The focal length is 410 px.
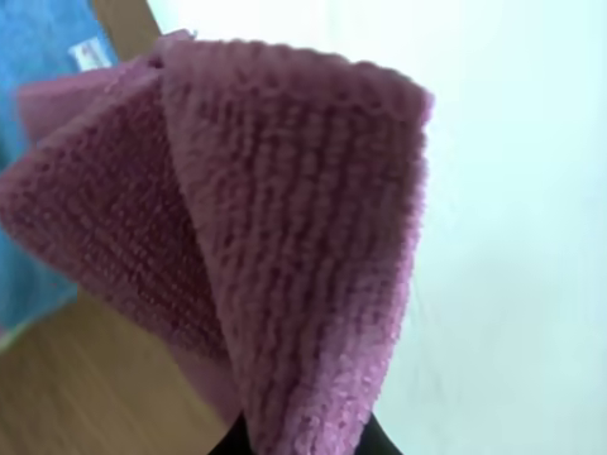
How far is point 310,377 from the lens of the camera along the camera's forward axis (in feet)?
0.23

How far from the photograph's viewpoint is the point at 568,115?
33.4cm

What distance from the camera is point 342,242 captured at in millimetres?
72

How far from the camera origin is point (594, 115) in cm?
32.9

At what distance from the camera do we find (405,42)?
13.40 inches

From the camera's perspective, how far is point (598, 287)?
399 millimetres

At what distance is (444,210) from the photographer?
1.353ft

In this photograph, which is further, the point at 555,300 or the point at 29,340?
the point at 555,300

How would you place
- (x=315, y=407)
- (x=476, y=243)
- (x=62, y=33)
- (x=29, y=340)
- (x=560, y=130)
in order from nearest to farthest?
1. (x=315, y=407)
2. (x=62, y=33)
3. (x=29, y=340)
4. (x=560, y=130)
5. (x=476, y=243)

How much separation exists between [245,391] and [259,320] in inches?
0.48

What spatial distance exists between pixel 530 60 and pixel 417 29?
0.09 m

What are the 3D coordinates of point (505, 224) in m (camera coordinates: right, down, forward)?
(0.196, -0.003, 0.398)

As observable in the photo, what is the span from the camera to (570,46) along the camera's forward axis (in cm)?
31.3

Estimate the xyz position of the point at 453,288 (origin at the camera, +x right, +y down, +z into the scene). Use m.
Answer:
(0.167, 0.069, 0.458)

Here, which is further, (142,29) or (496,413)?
(496,413)

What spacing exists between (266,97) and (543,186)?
371 millimetres

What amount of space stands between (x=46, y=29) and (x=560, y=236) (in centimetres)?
43.2

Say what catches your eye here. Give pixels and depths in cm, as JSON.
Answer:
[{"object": "plain white wall", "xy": [527, 190], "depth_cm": 37.4}]
